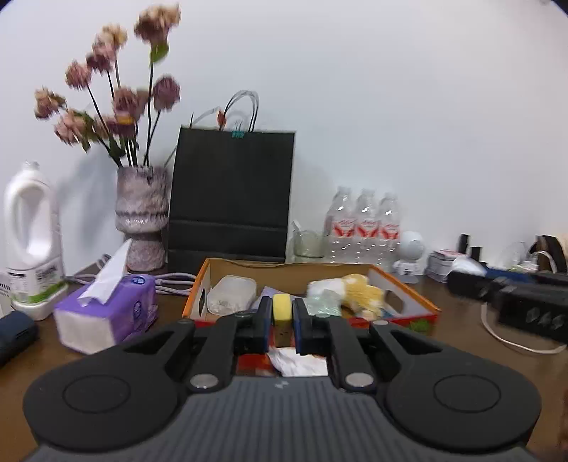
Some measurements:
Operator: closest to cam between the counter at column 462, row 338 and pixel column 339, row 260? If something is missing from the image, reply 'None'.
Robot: The nearer one is the counter at column 462, row 338.
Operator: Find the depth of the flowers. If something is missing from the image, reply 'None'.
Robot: Depth: 36.9 cm.
